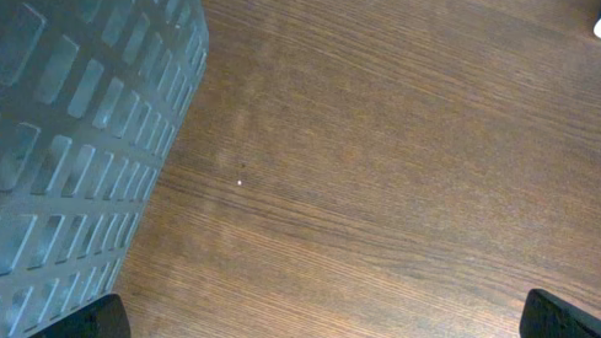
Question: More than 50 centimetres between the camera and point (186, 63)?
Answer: no

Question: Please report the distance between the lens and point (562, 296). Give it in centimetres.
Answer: 34.8 centimetres

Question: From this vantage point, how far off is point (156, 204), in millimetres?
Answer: 367 millimetres

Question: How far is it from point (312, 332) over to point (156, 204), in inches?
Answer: 7.1 inches

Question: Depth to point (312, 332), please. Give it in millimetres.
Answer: 348 millimetres

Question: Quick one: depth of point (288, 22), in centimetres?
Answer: 39.3 centimetres

